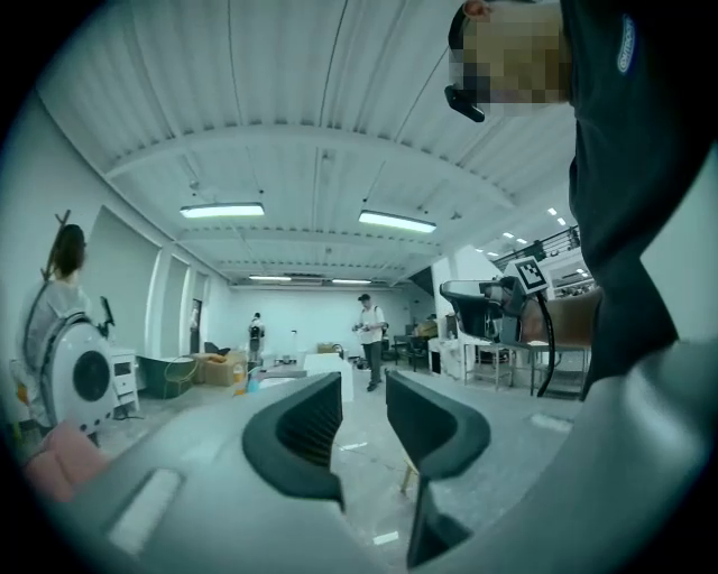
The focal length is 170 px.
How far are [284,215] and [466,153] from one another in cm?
259.9

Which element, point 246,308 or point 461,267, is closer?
point 461,267

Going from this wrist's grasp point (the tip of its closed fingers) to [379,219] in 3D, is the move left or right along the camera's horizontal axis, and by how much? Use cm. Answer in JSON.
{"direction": "right", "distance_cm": 23.2}

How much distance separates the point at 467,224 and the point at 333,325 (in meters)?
4.58

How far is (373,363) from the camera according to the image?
2.90m

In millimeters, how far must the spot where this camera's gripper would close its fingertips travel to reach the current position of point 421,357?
4778

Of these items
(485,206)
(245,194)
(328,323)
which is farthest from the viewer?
(328,323)

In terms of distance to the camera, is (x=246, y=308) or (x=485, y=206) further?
(x=246, y=308)

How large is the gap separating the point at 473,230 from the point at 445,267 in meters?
1.58

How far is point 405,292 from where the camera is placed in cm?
612.3

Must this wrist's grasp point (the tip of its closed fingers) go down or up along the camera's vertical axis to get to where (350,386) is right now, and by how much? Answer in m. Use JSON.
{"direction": "down", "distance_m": 1.440}

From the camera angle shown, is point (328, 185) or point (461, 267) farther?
point (461, 267)

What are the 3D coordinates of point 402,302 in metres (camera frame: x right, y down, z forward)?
(1.477, 0.431, 6.075)

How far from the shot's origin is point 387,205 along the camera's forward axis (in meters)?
2.34

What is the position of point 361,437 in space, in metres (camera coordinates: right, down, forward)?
(0.000, 1.540, 1.433)

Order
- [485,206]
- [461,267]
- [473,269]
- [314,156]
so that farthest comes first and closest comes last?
[473,269] → [461,267] → [485,206] → [314,156]

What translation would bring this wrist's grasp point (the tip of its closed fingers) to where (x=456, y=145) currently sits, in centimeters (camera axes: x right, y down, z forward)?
(96.6, -156.1, 118.2)

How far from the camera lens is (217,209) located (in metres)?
1.56

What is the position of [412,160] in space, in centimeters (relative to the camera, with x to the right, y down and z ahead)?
(49.5, -127.5, 138.5)

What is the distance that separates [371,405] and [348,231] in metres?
2.94

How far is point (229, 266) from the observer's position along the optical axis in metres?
3.91

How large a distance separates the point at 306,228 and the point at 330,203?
792 millimetres

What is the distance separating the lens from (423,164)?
141.8cm

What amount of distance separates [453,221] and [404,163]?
1775 mm

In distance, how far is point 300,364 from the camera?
4.87 metres

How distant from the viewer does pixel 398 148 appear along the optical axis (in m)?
1.34

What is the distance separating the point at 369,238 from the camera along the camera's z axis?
3256mm
